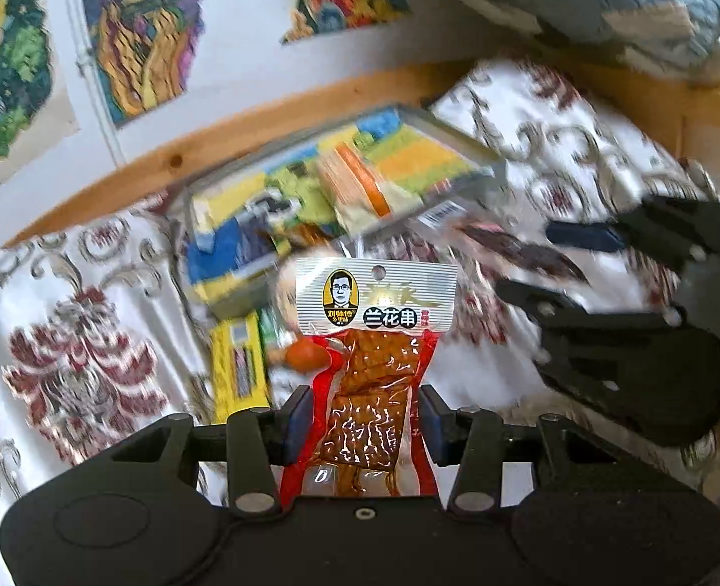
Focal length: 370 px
Compare the depth of the spot at pixel (376,407) and the shallow colourful box near (436,155); which is closer to the camera? -> The spot at pixel (376,407).
Could you estimate how far the floral cloth near (75,339) is from the camera? -> 26.4 cm.
Depth ordering question: the orange packet near (362,180) in front of the yellow packet near (239,366) relative to the camera? Return a boolean. -> False
20 cm — is the spot at pixel (497,5) closer than that to the camera? Return a boolean. -> False
For the spot at pixel (269,173) and the spot at pixel (168,361), how much farther from the camera is the first? -> 21.5 cm.
Measure how far the orange packet near (362,180) and the yellow packet near (239,366) are from each other. -> 20.8 cm.
